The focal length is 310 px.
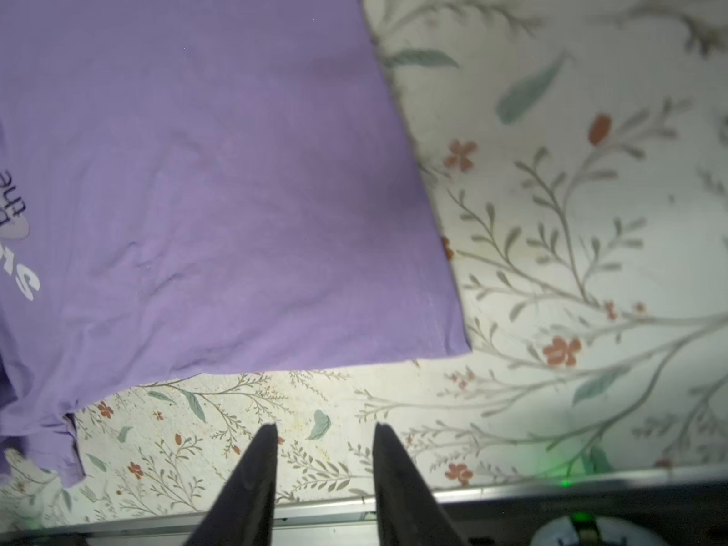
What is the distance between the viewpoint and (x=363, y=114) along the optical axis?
158mm

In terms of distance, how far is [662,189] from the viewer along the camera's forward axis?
143 millimetres

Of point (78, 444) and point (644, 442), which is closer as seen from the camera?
point (644, 442)

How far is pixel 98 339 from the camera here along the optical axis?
24.3 cm

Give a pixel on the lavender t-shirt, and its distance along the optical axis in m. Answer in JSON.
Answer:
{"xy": [213, 213], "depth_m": 0.189}

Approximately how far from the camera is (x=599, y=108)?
13.9 cm

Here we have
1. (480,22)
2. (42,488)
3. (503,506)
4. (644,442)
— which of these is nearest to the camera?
(480,22)

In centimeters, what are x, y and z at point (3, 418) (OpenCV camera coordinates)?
(-36.0, 13.7, 26.7)

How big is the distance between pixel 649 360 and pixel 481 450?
0.092 metres

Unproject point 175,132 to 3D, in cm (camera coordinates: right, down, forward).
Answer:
(-12.0, -8.4, 18.1)

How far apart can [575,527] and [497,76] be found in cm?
21.4

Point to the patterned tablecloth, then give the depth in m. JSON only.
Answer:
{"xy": [568, 237], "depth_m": 0.154}

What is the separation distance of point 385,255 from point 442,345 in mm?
58

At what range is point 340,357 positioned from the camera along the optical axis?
197 mm

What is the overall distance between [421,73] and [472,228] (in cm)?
7.4

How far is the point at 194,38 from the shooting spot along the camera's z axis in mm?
164

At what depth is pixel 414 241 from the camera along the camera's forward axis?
6.64 inches

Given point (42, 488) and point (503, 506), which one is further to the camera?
point (42, 488)

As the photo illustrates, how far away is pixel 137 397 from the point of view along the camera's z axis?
0.252 metres
